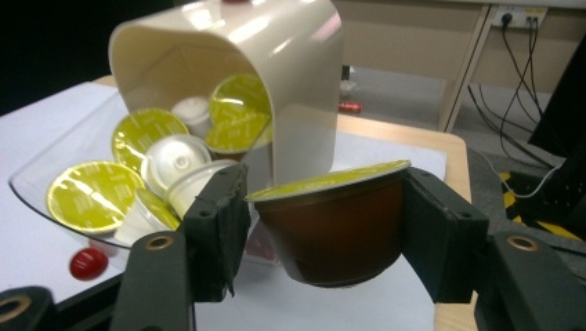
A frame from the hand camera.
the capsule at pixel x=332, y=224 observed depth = 3.0 inches
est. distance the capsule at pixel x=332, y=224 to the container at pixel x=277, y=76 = 4.7 inches
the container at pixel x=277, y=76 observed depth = 6.8 inches
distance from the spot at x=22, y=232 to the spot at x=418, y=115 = 74.6 inches
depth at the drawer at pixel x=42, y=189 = 6.8 inches
